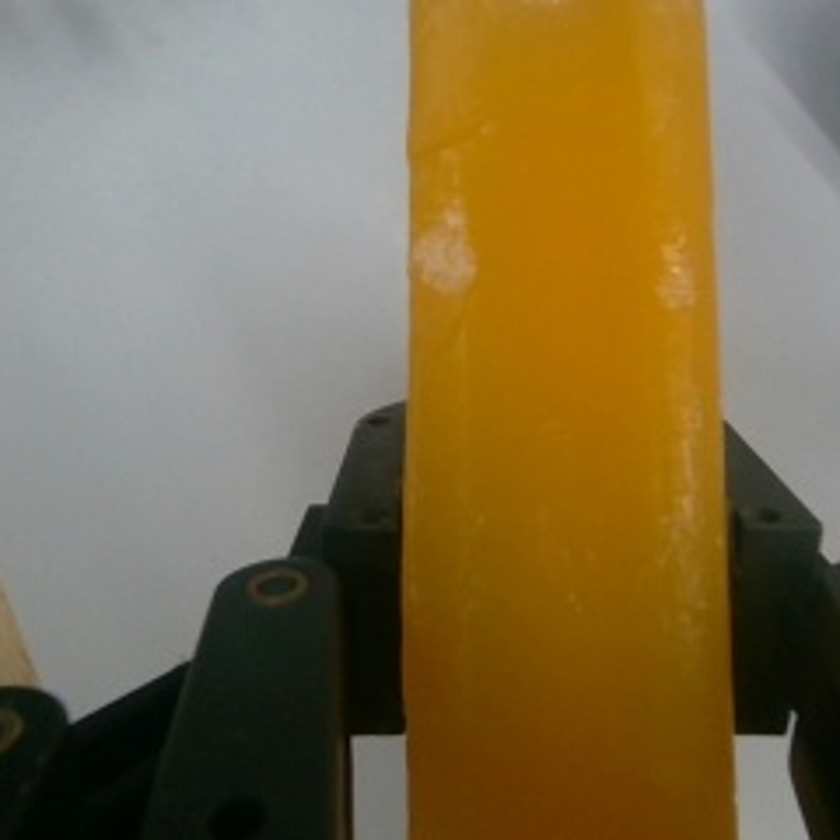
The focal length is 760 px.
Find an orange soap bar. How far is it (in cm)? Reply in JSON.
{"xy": [568, 607], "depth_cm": 7.0}
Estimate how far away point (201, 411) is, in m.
0.195
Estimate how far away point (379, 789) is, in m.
0.172
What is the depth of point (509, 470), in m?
0.072
